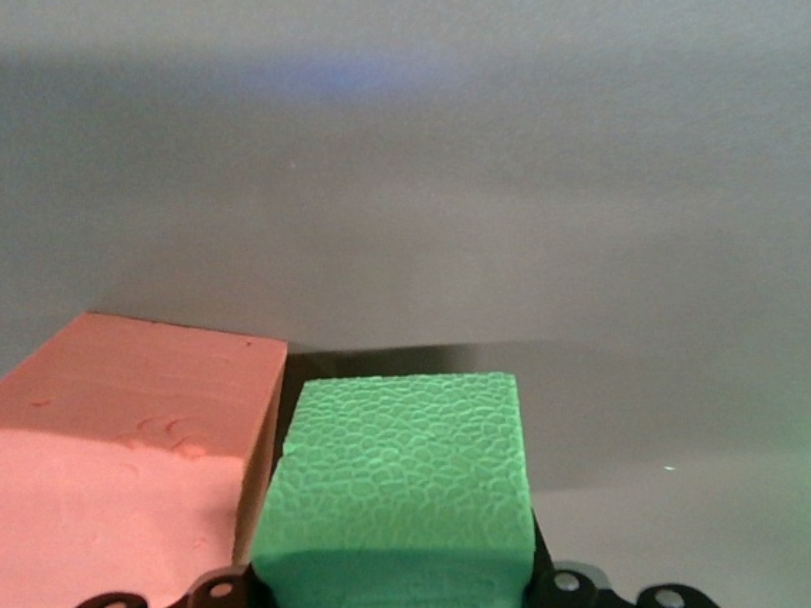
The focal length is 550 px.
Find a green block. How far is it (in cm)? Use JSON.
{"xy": [396, 531], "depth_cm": 11.3}
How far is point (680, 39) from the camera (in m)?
0.140
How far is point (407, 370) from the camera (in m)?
0.189
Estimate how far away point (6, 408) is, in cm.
12.3
